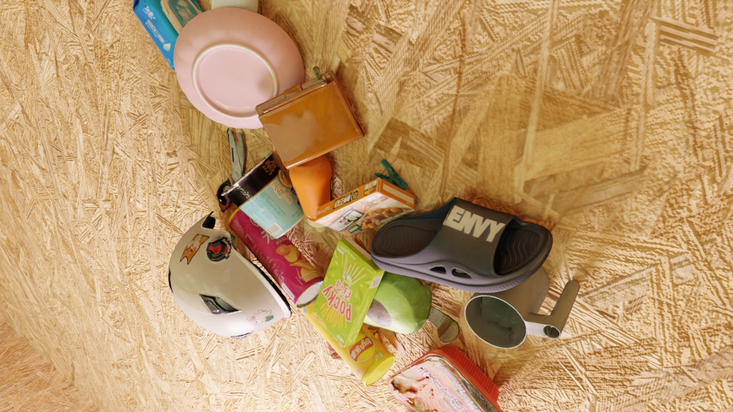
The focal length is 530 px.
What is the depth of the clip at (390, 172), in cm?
77.4
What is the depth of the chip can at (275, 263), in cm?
94.9
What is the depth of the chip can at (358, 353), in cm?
94.3
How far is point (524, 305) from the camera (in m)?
0.644
